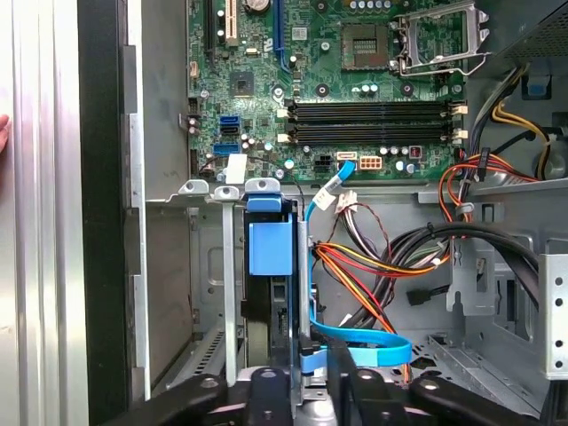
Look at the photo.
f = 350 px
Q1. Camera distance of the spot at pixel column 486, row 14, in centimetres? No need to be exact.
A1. about 28 cm

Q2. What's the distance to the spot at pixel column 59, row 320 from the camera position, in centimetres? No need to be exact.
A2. about 34 cm

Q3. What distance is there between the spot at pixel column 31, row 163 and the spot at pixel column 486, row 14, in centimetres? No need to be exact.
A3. about 43 cm

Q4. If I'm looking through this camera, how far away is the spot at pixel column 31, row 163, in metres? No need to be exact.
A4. about 0.34 m

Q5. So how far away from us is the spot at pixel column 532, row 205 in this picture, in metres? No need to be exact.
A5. about 0.22 m

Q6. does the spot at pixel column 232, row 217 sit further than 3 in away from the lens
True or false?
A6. true

